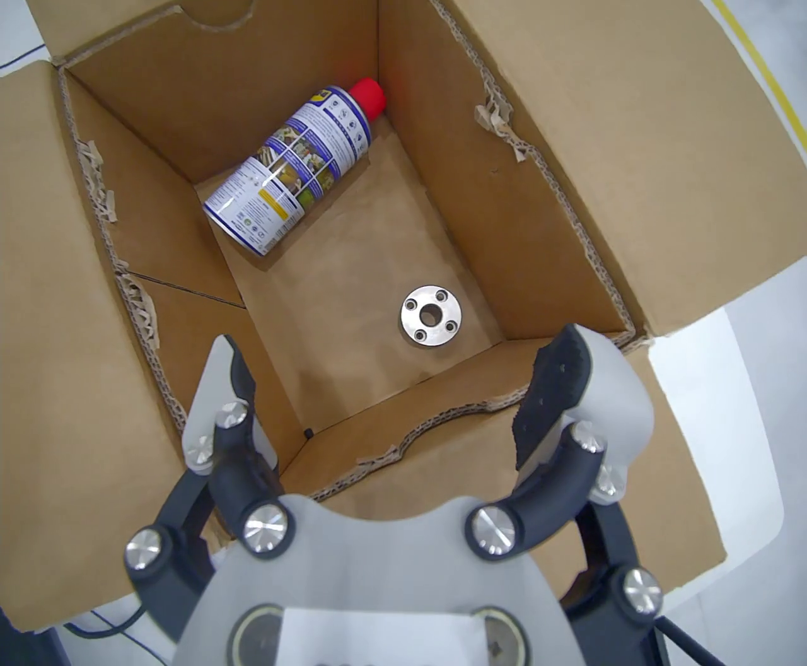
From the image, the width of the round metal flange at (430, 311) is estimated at 2 inches.
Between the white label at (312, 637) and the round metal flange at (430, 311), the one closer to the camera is the white label.
